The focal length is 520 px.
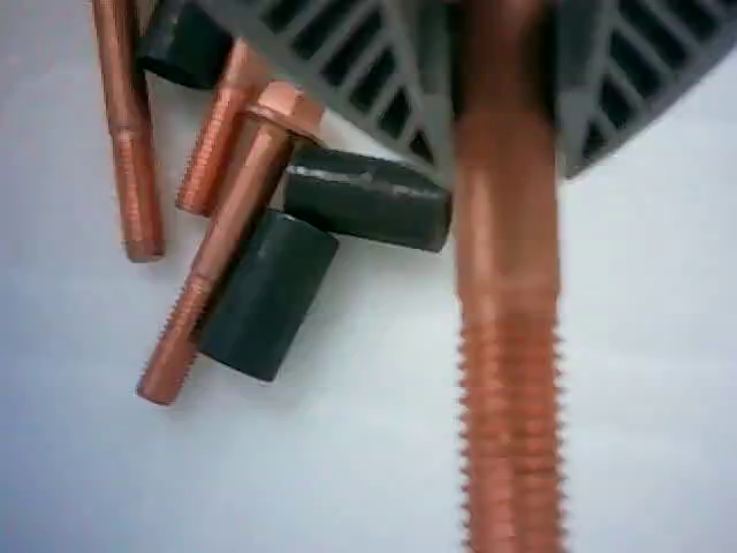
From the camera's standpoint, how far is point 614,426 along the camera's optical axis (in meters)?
0.269

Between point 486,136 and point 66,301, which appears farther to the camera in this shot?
point 66,301

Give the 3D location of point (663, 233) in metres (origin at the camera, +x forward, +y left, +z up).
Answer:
(0.247, -0.145, 0.017)

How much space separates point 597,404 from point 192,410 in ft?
0.655

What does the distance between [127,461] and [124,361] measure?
5.1 centimetres

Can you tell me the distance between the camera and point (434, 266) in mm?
244

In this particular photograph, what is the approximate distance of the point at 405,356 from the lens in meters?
0.252

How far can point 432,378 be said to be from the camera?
25.5cm

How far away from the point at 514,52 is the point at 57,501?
283 mm

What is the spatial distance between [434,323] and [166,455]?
14.4cm

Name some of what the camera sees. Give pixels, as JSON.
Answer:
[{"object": "copper bolt", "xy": [507, 289]}]

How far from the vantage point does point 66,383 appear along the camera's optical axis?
0.796 ft

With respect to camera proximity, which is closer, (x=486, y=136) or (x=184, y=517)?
(x=486, y=136)

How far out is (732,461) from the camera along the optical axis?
0.279 m

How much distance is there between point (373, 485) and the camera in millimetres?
266

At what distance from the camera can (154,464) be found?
10.02 inches

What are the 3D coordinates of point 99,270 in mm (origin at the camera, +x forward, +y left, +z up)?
(232, 113, 0)

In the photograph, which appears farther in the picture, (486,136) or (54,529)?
(54,529)
